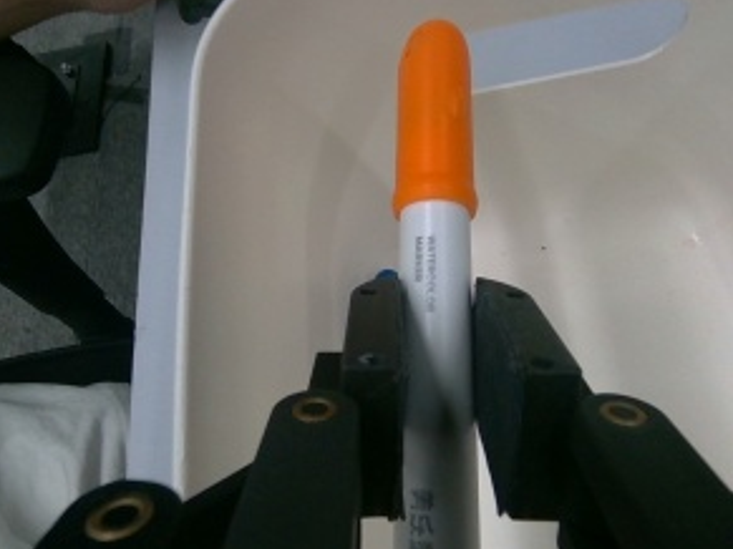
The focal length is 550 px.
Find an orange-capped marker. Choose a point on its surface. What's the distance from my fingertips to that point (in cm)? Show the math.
Where the fingertips would meet: pixel (426, 314), depth ≈ 11.2 cm
Orange-capped marker: pixel (437, 74), depth ≈ 12.7 cm
Ahead = object depth - fingertip depth = 12.7 - 11.2 = 1.5 cm
Right of the fingertips ≈ 0.4 cm
Down from the fingertips ≈ -5.5 cm
Distance = sqrt(ahead^2 + right^2 + down^2) = sqrt(1.5^2 + 0.4^2 + (-5.5)^2) = 5.7 cm
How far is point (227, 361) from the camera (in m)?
0.108
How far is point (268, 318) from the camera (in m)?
0.132
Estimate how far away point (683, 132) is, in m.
0.204
